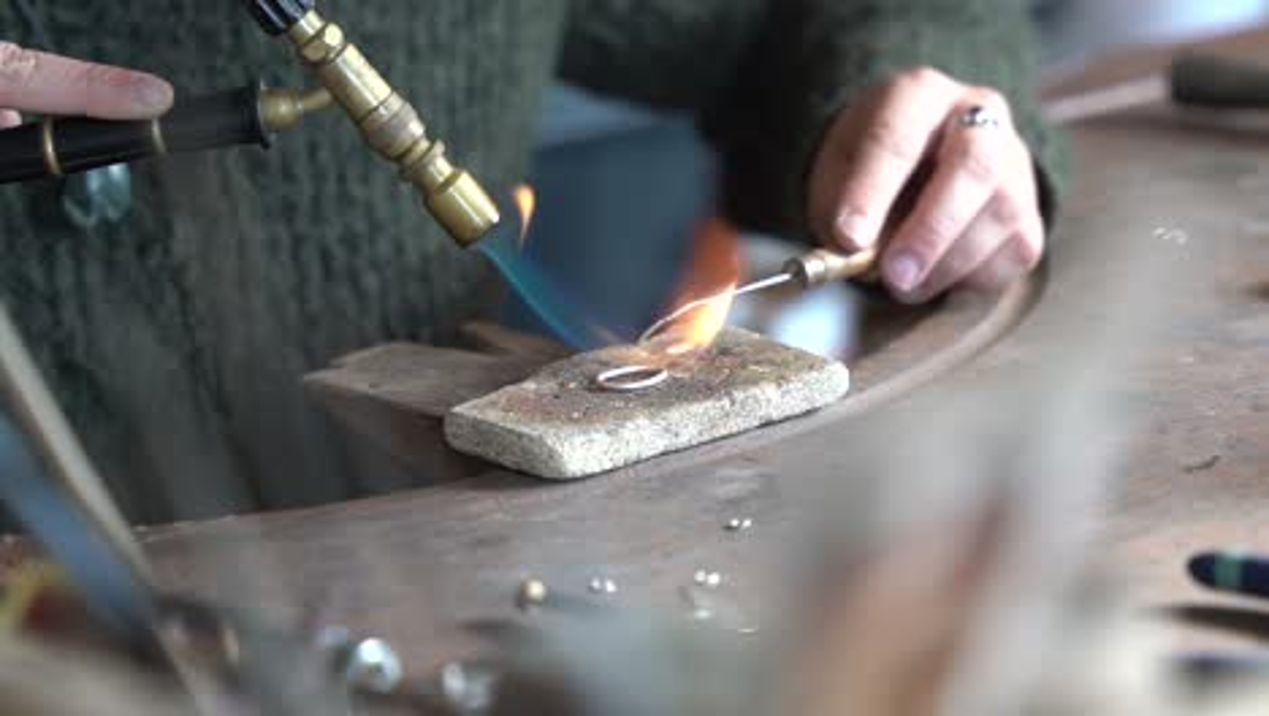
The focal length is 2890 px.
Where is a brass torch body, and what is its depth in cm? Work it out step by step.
Location: (394, 128)
Opposite edges: (302, 20), (484, 234)
Span in the image = sqrt((484 - 302)^2 + (234 - 20)^2) = 281 px
Physical span ≈ 8.5 cm
Depth = focal length * physical span / span in the image = 2890 * 8.5 / 281 = 87.4 cm
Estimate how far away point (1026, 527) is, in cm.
59.8
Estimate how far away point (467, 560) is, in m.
0.803
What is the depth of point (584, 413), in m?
0.864
